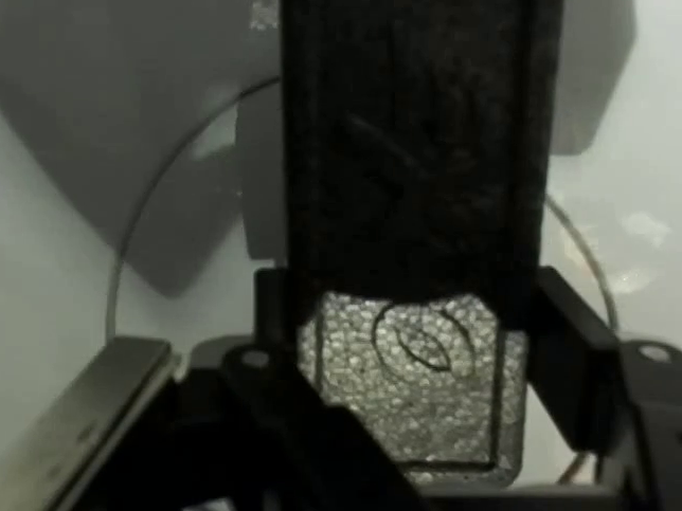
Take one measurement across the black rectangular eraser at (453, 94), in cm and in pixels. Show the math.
Actual size ≈ 4.7 cm
Endpoints: (284, 94), (553, 94)
Size in pixels = 553 − 284 = 269 px
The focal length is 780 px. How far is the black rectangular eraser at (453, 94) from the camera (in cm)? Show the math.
Distance = focal length × actual size ÷ size in pixels = 780 × 4.7 ÷ 269 = 13.6 cm
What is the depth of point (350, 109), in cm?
13.8
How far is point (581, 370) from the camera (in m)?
0.134
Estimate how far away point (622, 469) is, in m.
0.104
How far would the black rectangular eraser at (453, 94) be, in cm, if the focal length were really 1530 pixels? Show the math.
Distance = focal length × actual size ÷ size in pixels = 1530 × 4.7 ÷ 269 = 26.7 cm
